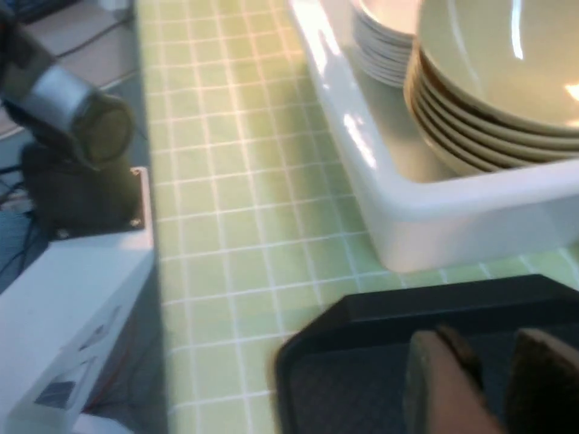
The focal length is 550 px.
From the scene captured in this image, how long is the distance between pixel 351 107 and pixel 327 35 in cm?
9.4

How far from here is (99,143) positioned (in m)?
0.46

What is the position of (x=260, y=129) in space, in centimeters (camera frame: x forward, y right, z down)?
(63.8, -3.3, -10.2)

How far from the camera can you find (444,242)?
1.530 ft

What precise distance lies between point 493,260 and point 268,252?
0.21 m

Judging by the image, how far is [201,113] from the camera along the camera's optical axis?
655 millimetres

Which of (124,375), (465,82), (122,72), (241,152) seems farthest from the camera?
(124,375)

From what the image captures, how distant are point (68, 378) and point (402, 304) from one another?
365 mm

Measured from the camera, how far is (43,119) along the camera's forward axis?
0.43m

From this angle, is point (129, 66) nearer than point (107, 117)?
No

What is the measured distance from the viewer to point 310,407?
43.8cm

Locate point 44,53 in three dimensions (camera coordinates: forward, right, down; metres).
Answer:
(0.417, -0.187, -0.125)

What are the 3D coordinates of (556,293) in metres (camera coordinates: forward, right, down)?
(0.470, 0.227, 0.065)

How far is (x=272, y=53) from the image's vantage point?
726 mm

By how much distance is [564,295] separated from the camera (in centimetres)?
47.0

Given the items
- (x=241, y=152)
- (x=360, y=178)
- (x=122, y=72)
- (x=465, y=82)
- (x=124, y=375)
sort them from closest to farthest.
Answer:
(x=360, y=178) < (x=465, y=82) < (x=241, y=152) < (x=122, y=72) < (x=124, y=375)

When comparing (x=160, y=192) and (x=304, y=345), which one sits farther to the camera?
(x=160, y=192)

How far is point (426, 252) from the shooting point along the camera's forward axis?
1.576ft

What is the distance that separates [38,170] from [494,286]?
412 mm

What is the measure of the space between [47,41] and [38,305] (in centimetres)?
61.3

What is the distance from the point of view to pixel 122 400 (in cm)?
117.0

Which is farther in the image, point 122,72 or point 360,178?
point 122,72

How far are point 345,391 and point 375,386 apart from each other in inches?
0.97
